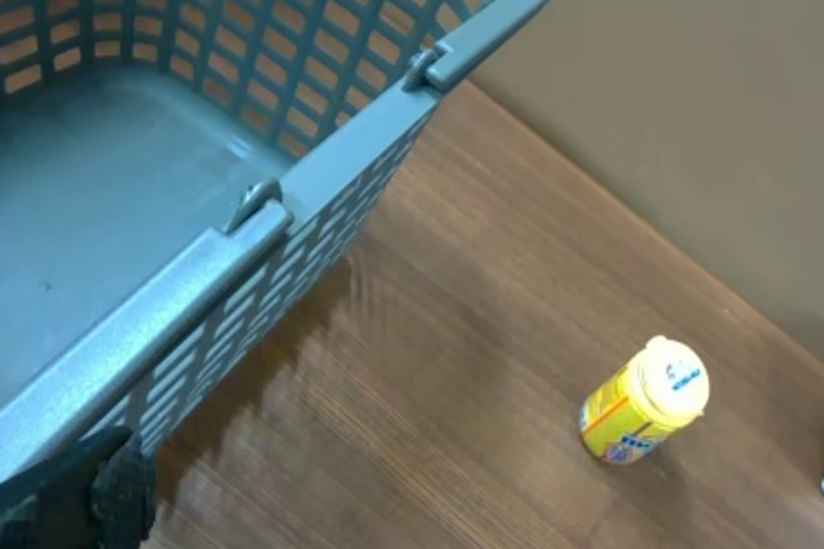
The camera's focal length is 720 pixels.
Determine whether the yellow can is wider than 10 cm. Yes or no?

no

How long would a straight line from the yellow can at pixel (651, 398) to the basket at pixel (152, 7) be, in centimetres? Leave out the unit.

43.7

